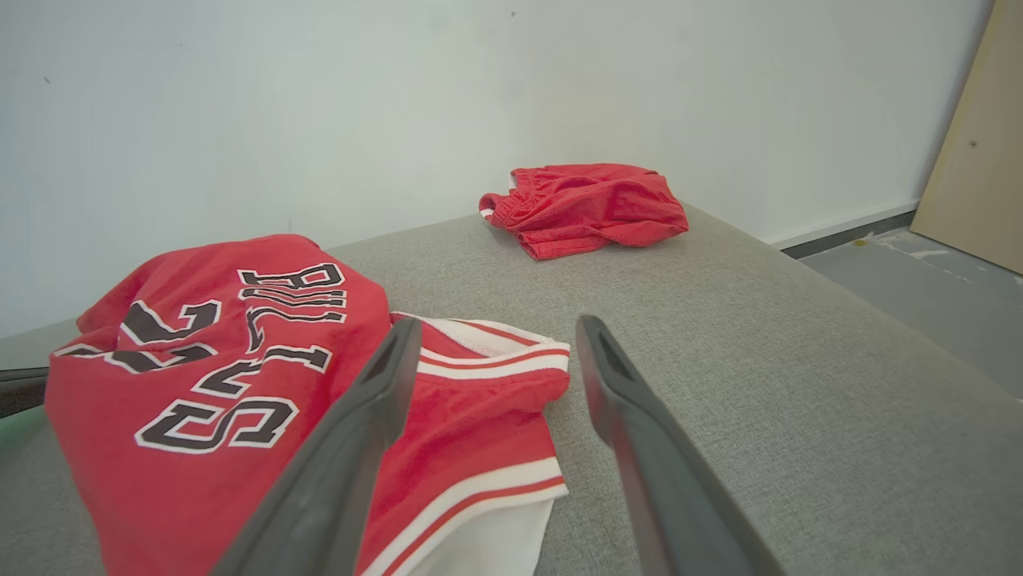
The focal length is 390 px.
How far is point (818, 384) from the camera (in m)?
0.21
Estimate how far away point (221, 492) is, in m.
0.15
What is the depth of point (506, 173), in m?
0.61
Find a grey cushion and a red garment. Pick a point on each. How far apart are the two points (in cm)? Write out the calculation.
Grey cushion: at (857, 437), depth: about 18.1 cm
Red garment: at (580, 206), depth: about 32.6 cm
Difference across the image: about 18.8 cm
Depth difference = 32.6 - 18.1 = 14.5 cm
Total distance = sqrt(difference across the image^2 + depth difference^2) = sqrt(18.8^2 + 14.5^2) = 23.7 cm
